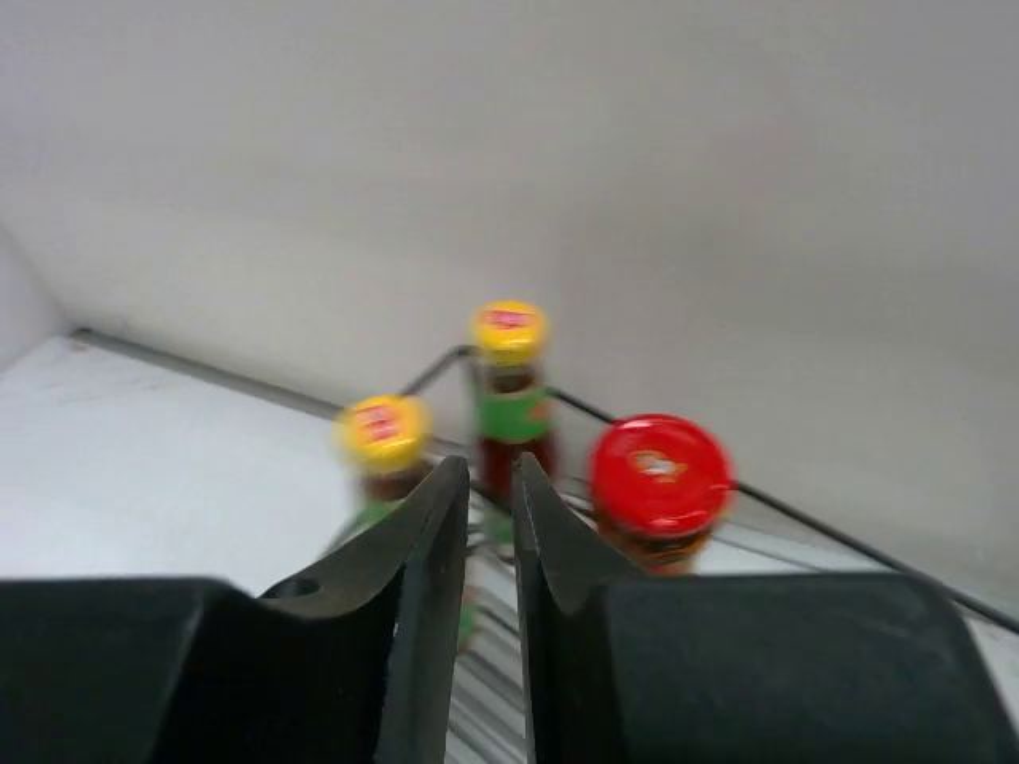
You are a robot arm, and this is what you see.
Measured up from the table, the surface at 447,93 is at 14.0 inches.
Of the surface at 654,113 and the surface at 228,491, the surface at 228,491 is lower.
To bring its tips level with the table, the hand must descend 15.4 inches.
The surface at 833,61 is 15.5 inches above the table.
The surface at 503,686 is 0.0 inches above the table.
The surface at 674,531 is 10.8 inches above the table.
